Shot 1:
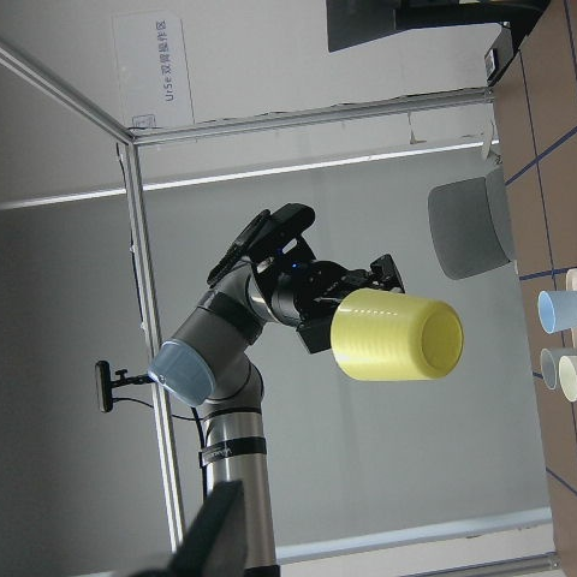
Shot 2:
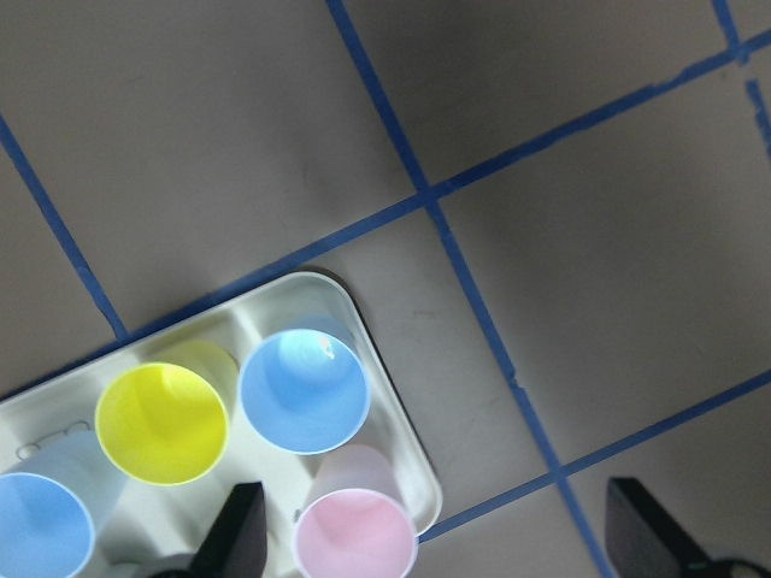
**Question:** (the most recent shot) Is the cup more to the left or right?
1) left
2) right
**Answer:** 1)

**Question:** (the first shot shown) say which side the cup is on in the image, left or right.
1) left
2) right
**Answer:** 2)

